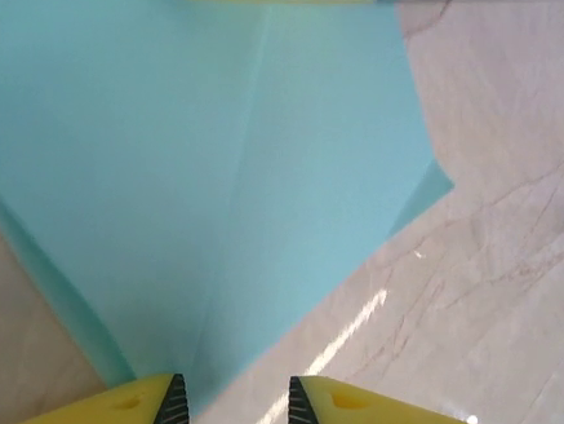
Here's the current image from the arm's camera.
**Question:** Depth of the surface at (x=487, y=35) from the viewer, in cm? Number only.
**Answer:** 14.1

**Question:** Based on this photo, what's the distance between the surface at (x=541, y=369) and the surface at (x=252, y=241), in cm? Number only.
**Answer:** 14.3

**Question:** How far off is the surface at (x=541, y=369) from whoever took this picture, in cm? Number only.
**Answer:** 19.0

**Question:** Next: depth of the surface at (x=252, y=241) minus depth of the surface at (x=54, y=133). Use cm. Number only.
**Answer:** 2.6

**Question:** Judging from the image, how far is the surface at (x=389, y=154) from the surface at (x=85, y=418), in cm? Number only.
**Answer:** 8.6

**Question:** What distance is the surface at (x=85, y=418) from the camera at, in cm? Number only.
**Answer:** 7.0

**Question:** Who is nearer to the camera, the surface at (x=389, y=154) or the surface at (x=18, y=189)?
**Answer:** surface at (x=18, y=189)

**Question:** Any idea how far the surface at (x=18, y=189) is from the surface at (x=487, y=35), in cm? Number only.
**Answer:** 12.4

